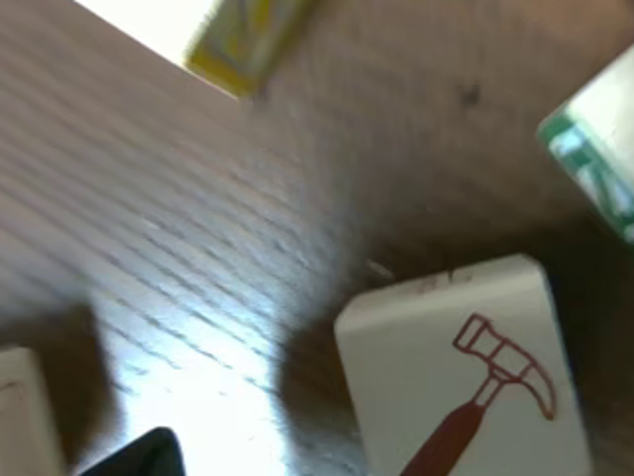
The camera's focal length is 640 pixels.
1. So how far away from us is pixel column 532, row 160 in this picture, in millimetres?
111
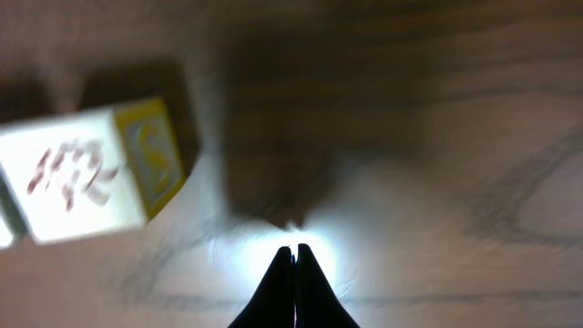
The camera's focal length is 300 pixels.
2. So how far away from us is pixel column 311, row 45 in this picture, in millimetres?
91
